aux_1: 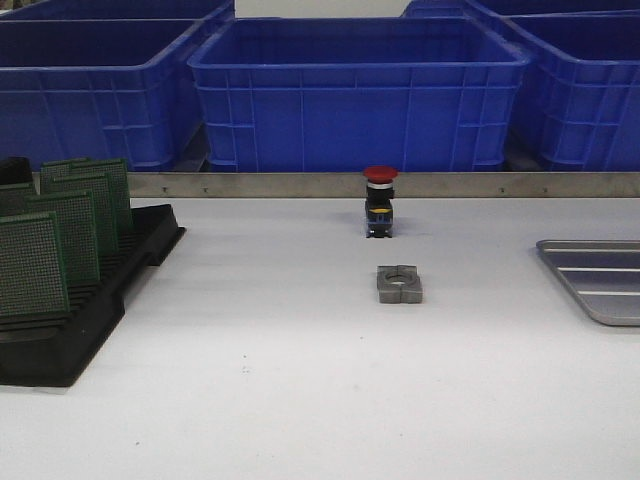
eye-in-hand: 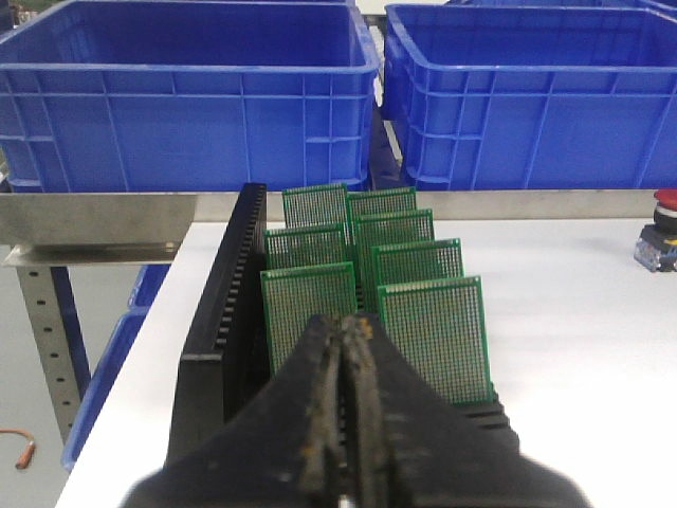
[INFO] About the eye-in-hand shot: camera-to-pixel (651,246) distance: 51.9 centimetres
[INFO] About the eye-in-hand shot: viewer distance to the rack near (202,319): 27.2 centimetres
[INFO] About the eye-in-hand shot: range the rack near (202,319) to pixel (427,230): 19.5 centimetres
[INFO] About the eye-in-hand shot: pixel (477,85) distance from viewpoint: 55.2 centimetres
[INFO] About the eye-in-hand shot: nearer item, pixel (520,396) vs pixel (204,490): pixel (204,490)
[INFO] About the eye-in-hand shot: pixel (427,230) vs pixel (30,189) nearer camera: pixel (427,230)
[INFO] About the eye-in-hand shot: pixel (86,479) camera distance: 29.7 centimetres
